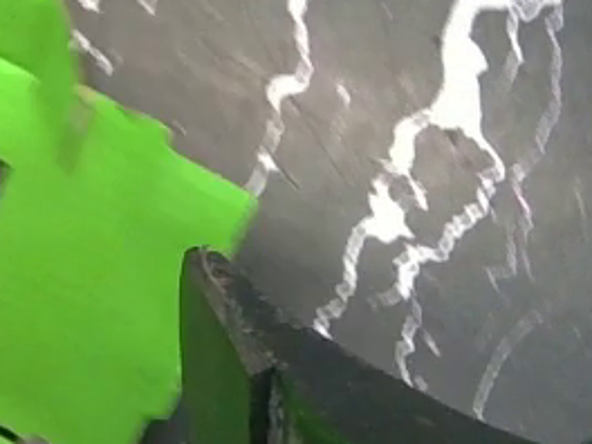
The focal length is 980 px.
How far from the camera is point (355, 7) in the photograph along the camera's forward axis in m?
0.22

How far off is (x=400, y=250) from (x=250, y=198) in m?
0.04

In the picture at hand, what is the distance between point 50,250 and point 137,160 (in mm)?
28

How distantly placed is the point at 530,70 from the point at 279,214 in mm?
63

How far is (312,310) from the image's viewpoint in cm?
22.6

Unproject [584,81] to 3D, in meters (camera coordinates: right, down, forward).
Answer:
(0.061, -0.031, 0.231)

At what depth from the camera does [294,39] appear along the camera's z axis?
223 millimetres

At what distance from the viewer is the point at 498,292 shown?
231 mm

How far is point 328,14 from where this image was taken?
8.79 inches

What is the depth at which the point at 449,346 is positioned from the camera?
0.754ft

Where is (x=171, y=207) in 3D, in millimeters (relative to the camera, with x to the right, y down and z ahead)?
(-26, -3, 202)

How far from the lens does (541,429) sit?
233mm

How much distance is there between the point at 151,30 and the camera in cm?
21.8

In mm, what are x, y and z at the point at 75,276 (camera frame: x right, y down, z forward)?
(-47, 12, 206)

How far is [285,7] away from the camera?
0.728 feet

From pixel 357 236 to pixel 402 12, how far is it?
0.167ft

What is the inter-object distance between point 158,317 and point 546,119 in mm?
96

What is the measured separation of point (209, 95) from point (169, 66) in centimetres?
1.1
